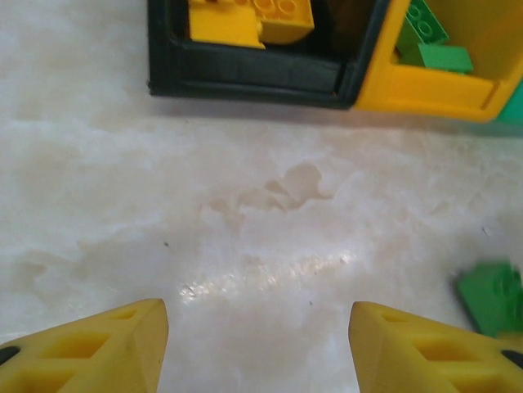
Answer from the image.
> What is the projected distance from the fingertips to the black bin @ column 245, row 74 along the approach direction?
11 centimeters
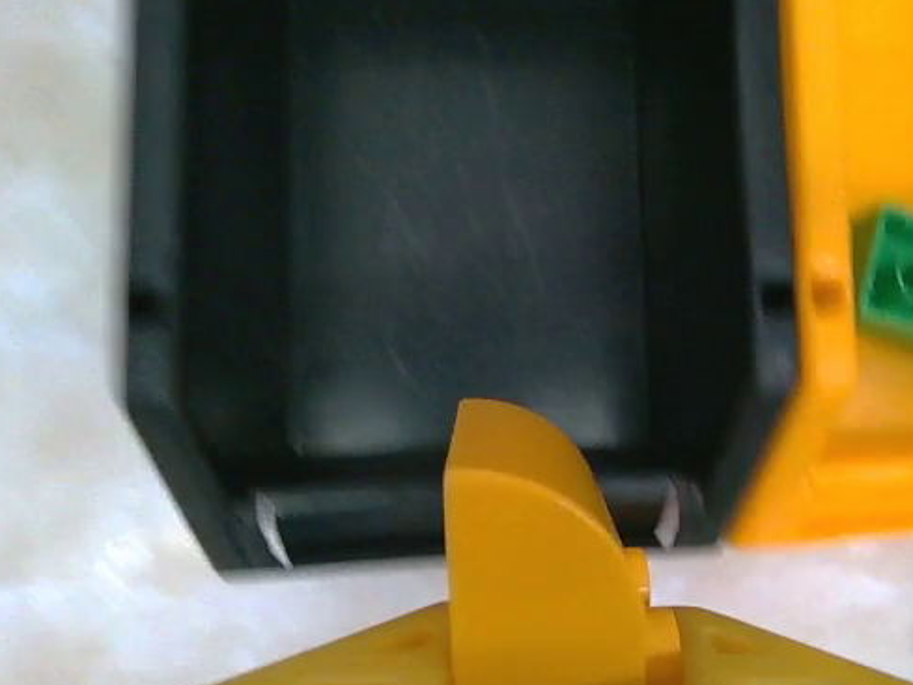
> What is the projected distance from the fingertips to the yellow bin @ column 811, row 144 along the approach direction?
8 centimeters
